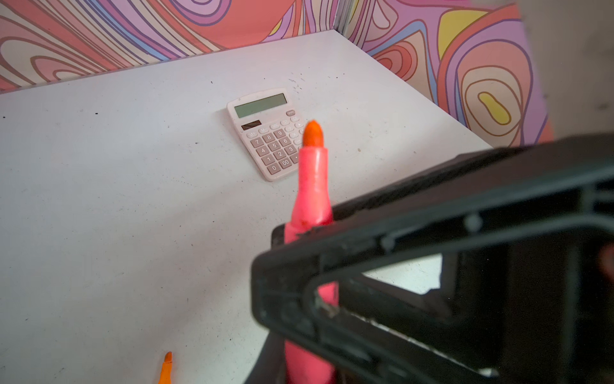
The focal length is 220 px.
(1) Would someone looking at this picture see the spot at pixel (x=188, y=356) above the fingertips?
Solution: no
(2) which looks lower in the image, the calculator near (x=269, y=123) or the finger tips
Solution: the finger tips
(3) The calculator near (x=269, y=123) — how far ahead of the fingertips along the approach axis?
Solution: ~31.6 cm
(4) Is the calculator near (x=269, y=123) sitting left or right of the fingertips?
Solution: left
